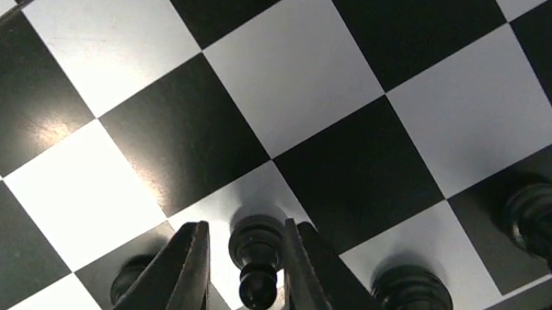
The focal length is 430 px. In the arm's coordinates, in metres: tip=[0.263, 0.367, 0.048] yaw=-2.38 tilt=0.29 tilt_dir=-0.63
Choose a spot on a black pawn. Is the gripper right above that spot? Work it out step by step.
Black pawn: at (256, 234)
Going straight down, the gripper lands at: (247, 229)
Gap right in the image ≈ 0.002 m
Gap up in the image ≈ -0.001 m
Image right, in the arm's axes = (cos(yaw), sin(yaw)) = (cos(-2.38), sin(-2.38)) = (-0.724, -0.690)
Image up, in the arm's axes = (-sin(yaw), cos(yaw)) = (0.690, -0.724)
Move = gap right · image right + gap up · image up = 0.002 · (-0.724, -0.690) + (-0.001) · (0.690, -0.724) = (-0.002, -0.001) m
Target = tip + move = (0.263, 0.367) + (-0.002, -0.001) = (0.261, 0.366) m
Length of the move = √((-0.002)² + (-0.001)²) = 0.002 m
Lined up (within 0.02 m)? 0.002 < 0.02, so yes
